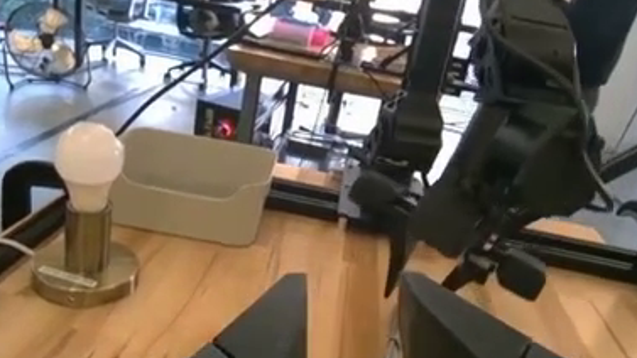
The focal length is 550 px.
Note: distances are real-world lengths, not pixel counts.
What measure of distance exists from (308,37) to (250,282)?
1866 mm

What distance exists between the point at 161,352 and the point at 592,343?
43.8 cm

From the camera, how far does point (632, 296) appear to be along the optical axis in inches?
27.22

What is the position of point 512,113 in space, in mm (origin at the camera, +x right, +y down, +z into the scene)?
(145, -48, 415)

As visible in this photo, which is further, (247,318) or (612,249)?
(612,249)

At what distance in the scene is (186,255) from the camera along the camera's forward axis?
23.18 inches

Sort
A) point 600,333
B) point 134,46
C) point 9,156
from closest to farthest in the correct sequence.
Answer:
point 600,333
point 9,156
point 134,46

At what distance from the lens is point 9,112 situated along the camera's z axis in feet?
11.320

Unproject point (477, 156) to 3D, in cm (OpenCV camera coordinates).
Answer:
(12.1, -1.7, 42.1)

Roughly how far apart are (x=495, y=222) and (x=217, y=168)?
0.415m

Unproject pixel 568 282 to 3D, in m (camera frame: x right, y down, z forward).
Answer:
(0.317, 0.132, 0.695)

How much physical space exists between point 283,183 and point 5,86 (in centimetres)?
389.0

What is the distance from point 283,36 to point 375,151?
5.624 feet

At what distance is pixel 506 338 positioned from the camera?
0.075 m

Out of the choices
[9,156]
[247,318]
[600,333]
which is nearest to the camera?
[247,318]

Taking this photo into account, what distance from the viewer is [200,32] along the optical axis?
3517 mm

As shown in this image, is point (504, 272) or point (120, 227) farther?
point (120, 227)

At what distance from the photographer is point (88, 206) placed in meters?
0.476

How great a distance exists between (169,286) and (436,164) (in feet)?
1.202

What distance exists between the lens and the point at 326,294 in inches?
22.30

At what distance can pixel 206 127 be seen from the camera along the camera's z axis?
263.1cm

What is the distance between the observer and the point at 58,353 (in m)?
0.416

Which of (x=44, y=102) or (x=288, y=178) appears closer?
(x=288, y=178)
